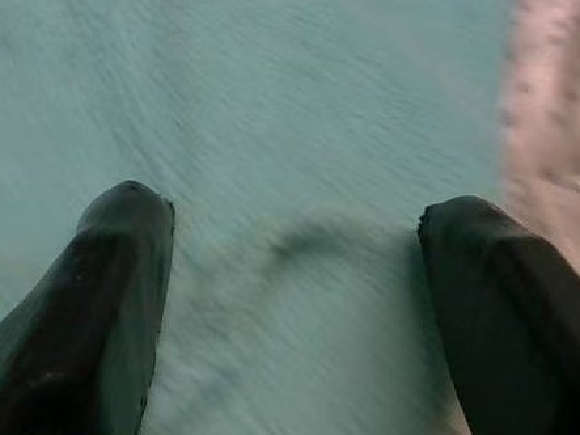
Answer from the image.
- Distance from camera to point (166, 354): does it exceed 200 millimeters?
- no
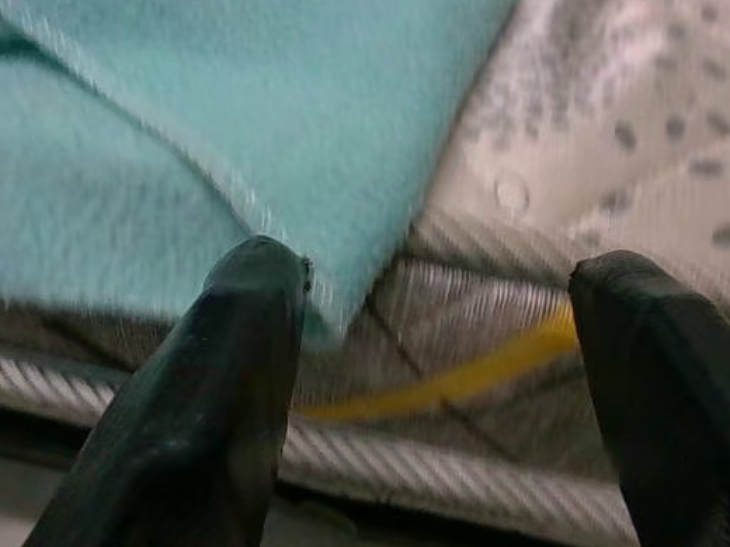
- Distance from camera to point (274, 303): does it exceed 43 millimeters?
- yes
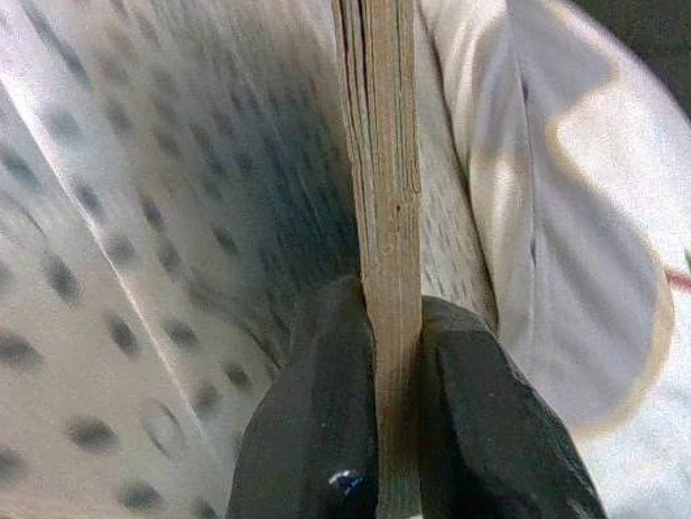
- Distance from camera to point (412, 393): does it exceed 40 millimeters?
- yes
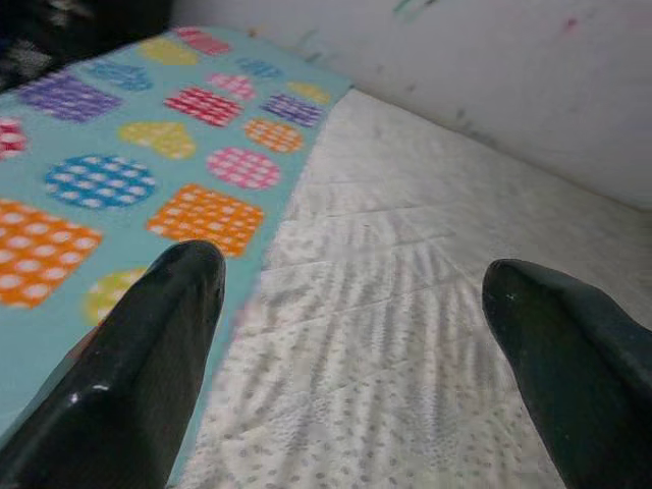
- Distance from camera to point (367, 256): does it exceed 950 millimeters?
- no
